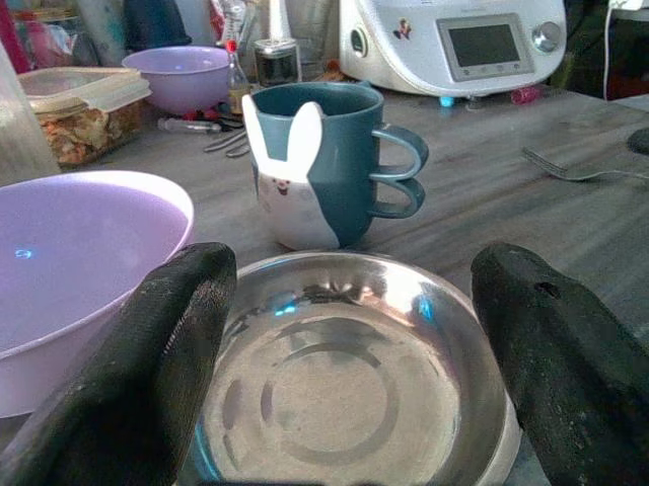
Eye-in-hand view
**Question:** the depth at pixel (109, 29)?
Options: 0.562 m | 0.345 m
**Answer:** 0.562 m

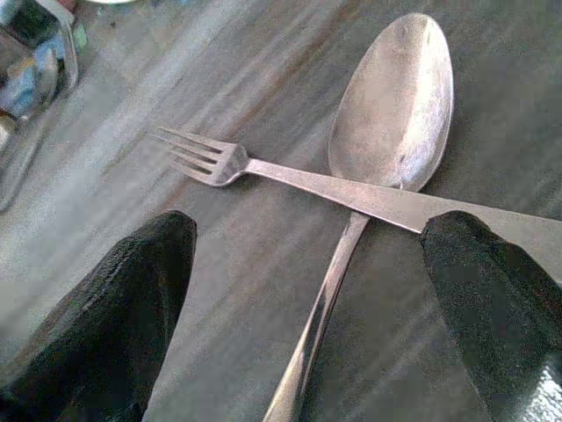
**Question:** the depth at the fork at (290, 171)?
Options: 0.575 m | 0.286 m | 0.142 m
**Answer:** 0.142 m

